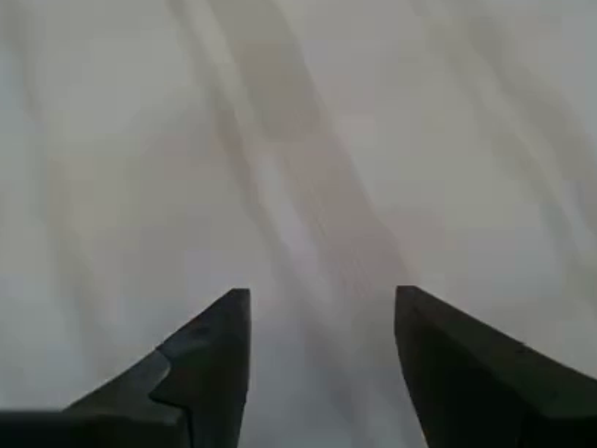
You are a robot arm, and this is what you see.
The range offset of the spot at (404, 429) beyond the spot at (438, 308) is 2.6 centimeters.
